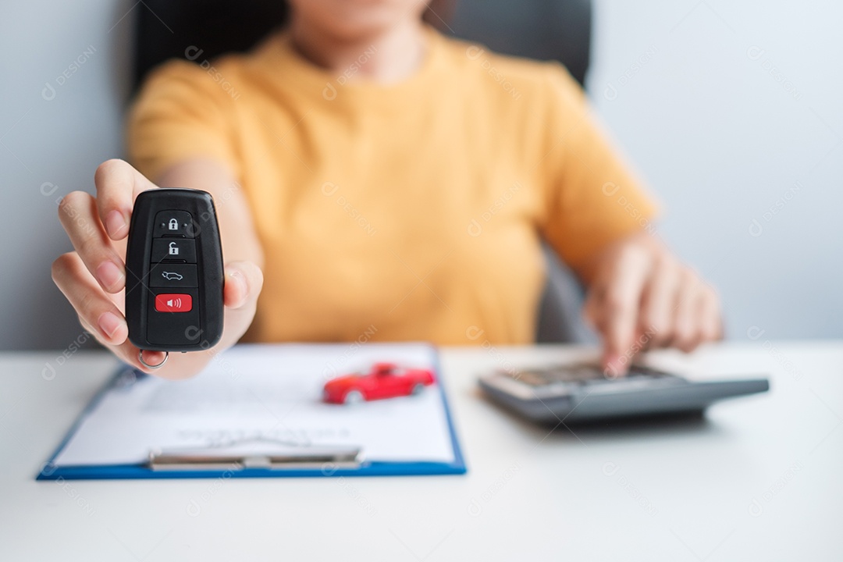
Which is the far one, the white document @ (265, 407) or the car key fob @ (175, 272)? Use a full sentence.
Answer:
Of the white document @ (265, 407) and the car key fob @ (175, 272), the more distant from the viewpoint is the white document.
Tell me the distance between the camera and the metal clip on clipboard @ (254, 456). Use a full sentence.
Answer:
Along the camera's viewing axis, the metal clip on clipboard @ (254, 456) is 43.9 cm out.
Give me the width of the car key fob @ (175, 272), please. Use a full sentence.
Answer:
In reality, the car key fob @ (175, 272) is 4.5 cm wide.
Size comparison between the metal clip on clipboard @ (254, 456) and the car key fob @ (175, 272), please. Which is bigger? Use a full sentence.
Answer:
Comparing the metal clip on clipboard @ (254, 456) and the car key fob @ (175, 272), the one that measures more along its longest axis is the metal clip on clipboard.
